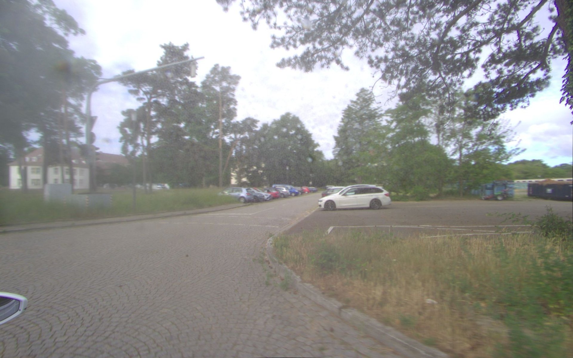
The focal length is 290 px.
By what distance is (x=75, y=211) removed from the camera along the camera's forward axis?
44.2ft

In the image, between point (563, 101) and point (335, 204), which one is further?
point (335, 204)

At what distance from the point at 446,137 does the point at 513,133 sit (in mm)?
6124

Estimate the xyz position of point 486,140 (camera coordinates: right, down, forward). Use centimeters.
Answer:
(1739, -365, 2559)

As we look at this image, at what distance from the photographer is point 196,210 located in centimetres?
1806

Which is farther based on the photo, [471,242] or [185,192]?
[185,192]

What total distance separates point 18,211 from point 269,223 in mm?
10554

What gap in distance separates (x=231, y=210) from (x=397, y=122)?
20206 mm

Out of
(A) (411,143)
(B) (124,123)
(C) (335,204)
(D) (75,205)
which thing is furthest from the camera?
(B) (124,123)

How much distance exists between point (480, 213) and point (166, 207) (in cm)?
1685

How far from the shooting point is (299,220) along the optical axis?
44.0 ft

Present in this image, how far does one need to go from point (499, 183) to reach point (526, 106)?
803 inches

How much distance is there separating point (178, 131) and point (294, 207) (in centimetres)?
1415

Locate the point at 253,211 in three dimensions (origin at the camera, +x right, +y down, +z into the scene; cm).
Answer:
(-206, 158, 1799)

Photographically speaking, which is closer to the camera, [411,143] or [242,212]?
[242,212]

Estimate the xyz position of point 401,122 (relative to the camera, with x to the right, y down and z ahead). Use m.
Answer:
(10.79, -5.58, 27.54)

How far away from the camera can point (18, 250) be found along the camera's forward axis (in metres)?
7.00

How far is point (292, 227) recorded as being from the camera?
11114 mm

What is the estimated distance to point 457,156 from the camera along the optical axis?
944 inches

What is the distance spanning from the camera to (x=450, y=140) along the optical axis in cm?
2560

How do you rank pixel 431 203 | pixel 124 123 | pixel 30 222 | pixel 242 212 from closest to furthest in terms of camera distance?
1. pixel 30 222
2. pixel 242 212
3. pixel 431 203
4. pixel 124 123

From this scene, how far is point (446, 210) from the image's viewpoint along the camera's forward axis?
15771 millimetres

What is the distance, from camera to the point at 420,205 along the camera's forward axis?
20318mm
